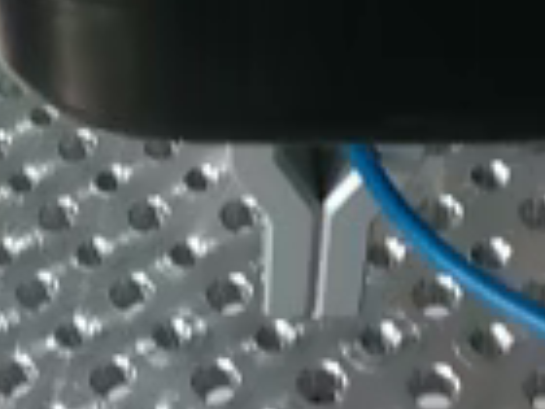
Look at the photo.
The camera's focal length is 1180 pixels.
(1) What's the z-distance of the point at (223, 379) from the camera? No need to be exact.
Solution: 0.22 metres
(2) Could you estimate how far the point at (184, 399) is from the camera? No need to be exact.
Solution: 0.22 metres
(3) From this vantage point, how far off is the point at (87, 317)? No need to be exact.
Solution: 0.23 metres
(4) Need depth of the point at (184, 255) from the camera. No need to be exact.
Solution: 0.24 metres
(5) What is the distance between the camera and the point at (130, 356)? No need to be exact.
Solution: 0.23 metres
